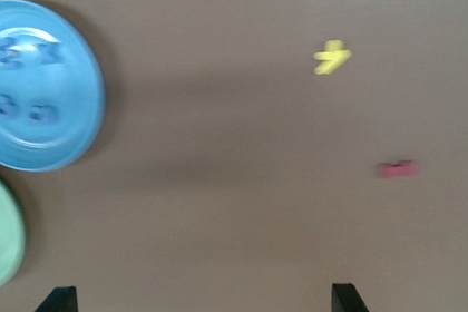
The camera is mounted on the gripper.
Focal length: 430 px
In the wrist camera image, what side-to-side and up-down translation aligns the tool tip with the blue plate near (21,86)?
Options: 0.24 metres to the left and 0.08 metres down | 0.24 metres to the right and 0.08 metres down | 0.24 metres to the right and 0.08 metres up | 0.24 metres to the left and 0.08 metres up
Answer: 0.24 metres to the left and 0.08 metres up
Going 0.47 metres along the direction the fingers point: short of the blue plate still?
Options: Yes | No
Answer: No
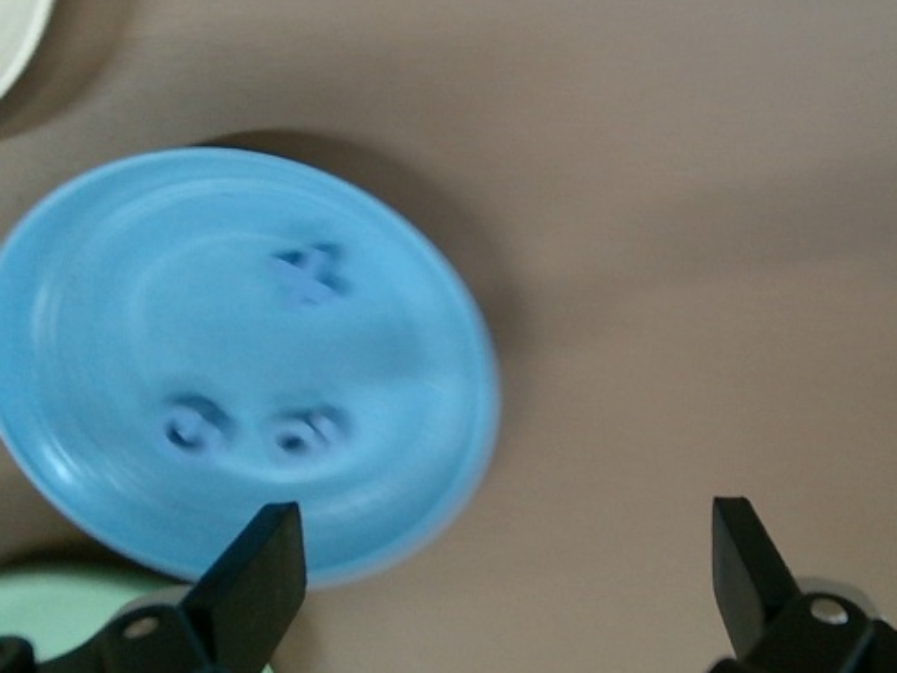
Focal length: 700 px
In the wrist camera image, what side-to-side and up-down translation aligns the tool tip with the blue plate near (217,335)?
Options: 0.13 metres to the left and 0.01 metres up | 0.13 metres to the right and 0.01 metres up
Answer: 0.13 metres to the left and 0.01 metres up
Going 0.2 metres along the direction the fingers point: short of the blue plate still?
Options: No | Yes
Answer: No
